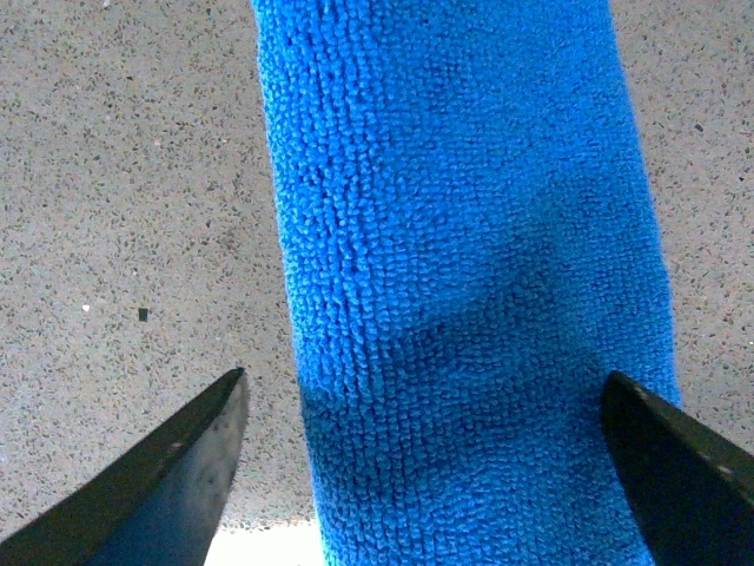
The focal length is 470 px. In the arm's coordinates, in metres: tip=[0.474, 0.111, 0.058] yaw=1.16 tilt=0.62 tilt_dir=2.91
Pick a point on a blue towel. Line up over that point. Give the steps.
Blue towel: at (469, 235)
Spot straight below the gripper: (417, 389)
Gap right in the image ≈ 0.010 m
Gap up in the image ≈ 0.030 m
Image right, in the arm's axes = (cos(yaw), sin(yaw)) = (cos(1.16), sin(1.16)) = (0.399, 0.917)
Image up, in the arm's axes = (-sin(yaw), cos(yaw)) = (-0.917, 0.399)
Move = gap right * image right + gap up * image up = 0.010 * (0.399, 0.917) + 0.030 * (-0.917, 0.399) = (-0.024, 0.021) m
New position = tip + move = (0.474, 0.111) + (-0.024, 0.021) = (0.450, 0.132) m
Length of the move = sqrt((-0.024)^2 + 0.021^2) = 0.032 m
Lined up already (within 0.02 m)? 0.032 >= 0.02, so no
